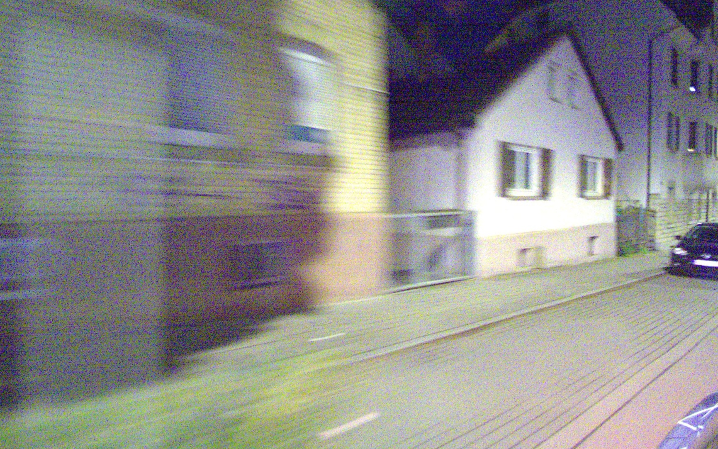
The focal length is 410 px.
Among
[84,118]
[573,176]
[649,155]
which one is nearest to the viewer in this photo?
[84,118]

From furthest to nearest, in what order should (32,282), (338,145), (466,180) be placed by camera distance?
(466,180), (338,145), (32,282)

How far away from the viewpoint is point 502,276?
9434mm

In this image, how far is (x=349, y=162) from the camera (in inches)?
263

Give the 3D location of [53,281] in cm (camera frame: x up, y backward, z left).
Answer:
(-55, -422, 312)

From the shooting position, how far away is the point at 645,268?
11.6m

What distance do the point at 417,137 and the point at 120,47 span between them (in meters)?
9.30

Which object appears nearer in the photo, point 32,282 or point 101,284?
point 32,282

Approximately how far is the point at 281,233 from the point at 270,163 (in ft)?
3.19

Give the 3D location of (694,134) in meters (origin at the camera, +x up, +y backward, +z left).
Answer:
(4.49, -21.27, -17.47)

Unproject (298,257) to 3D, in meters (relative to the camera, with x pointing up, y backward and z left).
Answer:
(-0.47, -6.09, 0.89)

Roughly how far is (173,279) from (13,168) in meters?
1.89

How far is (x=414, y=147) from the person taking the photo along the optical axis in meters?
10.7

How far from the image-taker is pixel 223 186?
5.42m

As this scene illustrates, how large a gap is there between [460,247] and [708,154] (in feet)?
65.4

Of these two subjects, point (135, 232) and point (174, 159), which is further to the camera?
point (174, 159)

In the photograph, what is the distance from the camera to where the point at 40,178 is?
13.8 feet

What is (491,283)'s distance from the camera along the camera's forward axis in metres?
8.42

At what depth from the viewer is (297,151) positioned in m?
6.08

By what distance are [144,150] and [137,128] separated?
0.24 meters

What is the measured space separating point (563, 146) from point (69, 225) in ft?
39.0

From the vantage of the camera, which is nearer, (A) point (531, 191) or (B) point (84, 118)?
(B) point (84, 118)

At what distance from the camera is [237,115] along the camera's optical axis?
5472 mm
